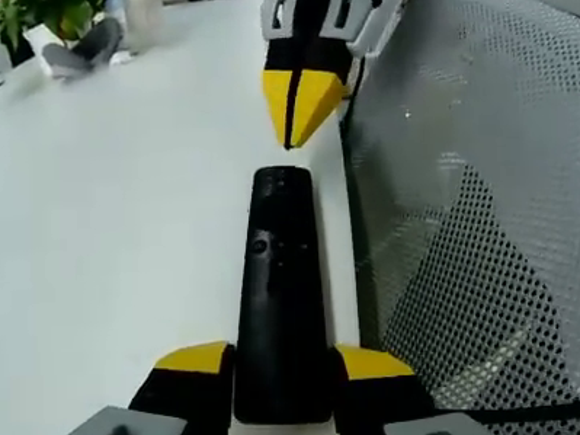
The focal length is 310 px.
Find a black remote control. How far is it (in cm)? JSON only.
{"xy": [282, 365], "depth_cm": 10.4}
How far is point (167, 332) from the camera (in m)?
0.130
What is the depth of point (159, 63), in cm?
44.4
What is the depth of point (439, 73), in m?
0.166
